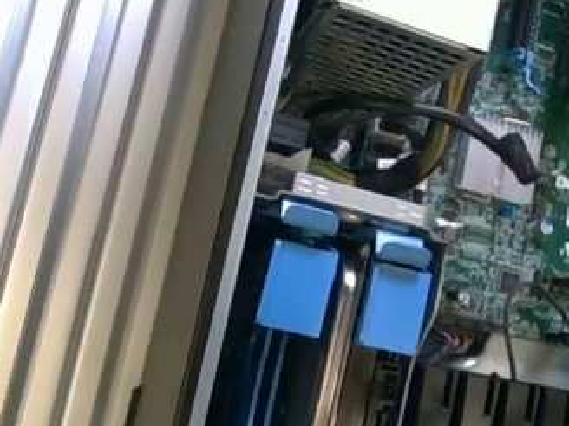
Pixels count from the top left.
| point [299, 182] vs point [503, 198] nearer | point [299, 182] |
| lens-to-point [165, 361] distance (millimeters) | 239 |
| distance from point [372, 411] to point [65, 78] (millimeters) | 236 |
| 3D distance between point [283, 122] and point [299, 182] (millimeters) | 25 |
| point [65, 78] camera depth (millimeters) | 353 |
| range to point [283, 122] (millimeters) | 223 |
